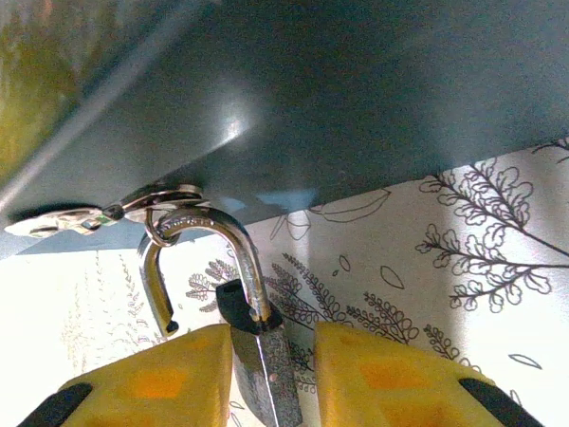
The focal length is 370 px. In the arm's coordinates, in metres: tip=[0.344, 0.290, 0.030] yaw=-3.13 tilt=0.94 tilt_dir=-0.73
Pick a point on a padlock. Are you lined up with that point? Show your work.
Padlock: pixel (262, 362)
Where the gripper would land if lowered vertically: (272, 340)
Error right in the picture ≈ -0.001 m
Error up in the picture ≈ -0.006 m
Picture right, in the arm's axes = (cos(yaw), sin(yaw)) = (cos(-3.13), sin(-3.13)) = (-1.000, -0.012)
Picture up, in the arm's axes = (-sin(yaw), cos(yaw)) = (0.012, -1.000)
Move = error right × picture right + error up × picture up = -0.001 × (-1.000, -0.012) + (-0.006) × (0.012, -1.000) = (0.001, 0.006) m
Target = tip + move = (0.344, 0.290) + (0.001, 0.006) = (0.345, 0.296) m
Length of the move = √(0.001² + 0.006²) = 0.006 m
Lined up (within 0.02 m)? 0.006 < 0.02, so yes
